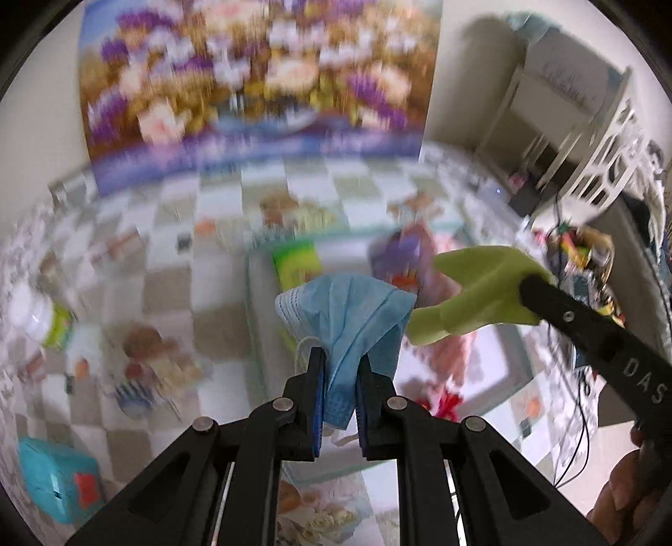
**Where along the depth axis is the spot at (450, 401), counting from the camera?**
215 millimeters

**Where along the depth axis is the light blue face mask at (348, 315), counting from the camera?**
105 millimeters

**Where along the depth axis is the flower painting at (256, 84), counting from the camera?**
269 millimeters

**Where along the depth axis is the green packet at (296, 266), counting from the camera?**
253 millimeters

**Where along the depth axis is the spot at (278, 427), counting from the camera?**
66 millimeters

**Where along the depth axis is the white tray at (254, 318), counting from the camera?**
248 millimeters

